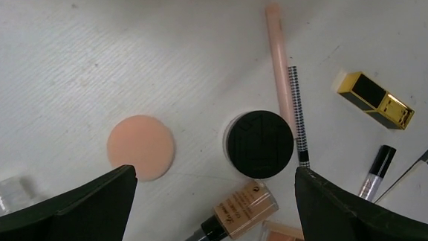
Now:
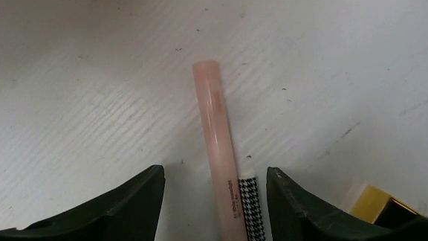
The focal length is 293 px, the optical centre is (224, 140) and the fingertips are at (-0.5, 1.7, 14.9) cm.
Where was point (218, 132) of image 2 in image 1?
[280, 43]
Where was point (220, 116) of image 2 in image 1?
[281, 33]
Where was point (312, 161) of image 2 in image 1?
[321, 61]
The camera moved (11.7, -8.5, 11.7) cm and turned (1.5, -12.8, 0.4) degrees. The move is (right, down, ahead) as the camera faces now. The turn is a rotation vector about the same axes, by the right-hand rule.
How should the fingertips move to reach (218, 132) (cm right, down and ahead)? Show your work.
In image 1: (280, 43)
Lens distortion: small
With the camera's turn undone = (280, 43) rotated by (-1.5, 12.8, -0.4) degrees = (351, 44)
Disparity in x = 351 - 218 = 133 px
Pixels from centre = 351 - 224 = 127 px
Depth = (focal length * move right - pixels from centre * move ahead) / disparity = (293 * 11.7 - 127 * 11.7) / 133 = (3428.1 - 1485.9) / 133 = 1942.2 / 133 = 14.6 cm
Right of the camera = (x - centre x) * depth / focal length = (218 - 224) * 14.6 / 293 = -0.3 cm
Down from the camera = (y - centre y) * depth / focal length = (132 - 140) * 14.6 / 293 = -0.4 cm
From the fingertips = (right, down, depth) - fingertips = (-0.3, -0.4, 14.6) - (-0.5, 1.7, 14.9) = (0.2, -2.1, -0.3) cm
Would the fingertips close on that exact spot? maybe
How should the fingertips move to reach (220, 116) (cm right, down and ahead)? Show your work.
In image 1: (281, 33)
Lens distortion: small
With the camera's turn undone = (281, 33) rotated by (-1.5, 12.8, -0.4) degrees = (352, 34)
Disparity in x = 352 - 220 = 132 px
Pixels from centre = 352 - 224 = 128 px
Depth = (focal length * move right - pixels from centre * move ahead) / disparity = (293 * 11.7 - 128 * 11.7) / 132 = (3428.1 - 1497.6) / 132 = 1930.5 / 132 = 14.6 cm
Right of the camera = (x - centre x) * depth / focal length = (220 - 224) * 14.6 / 293 = -0.2 cm
Down from the camera = (y - centre y) * depth / focal length = (116 - 140) * 14.6 / 293 = -1.2 cm
From the fingertips = (right, down, depth) - fingertips = (-0.2, -1.2, 14.6) - (-0.5, 1.7, 14.9) = (0.3, -2.9, -0.3) cm
Would the fingertips close on that exact spot? no
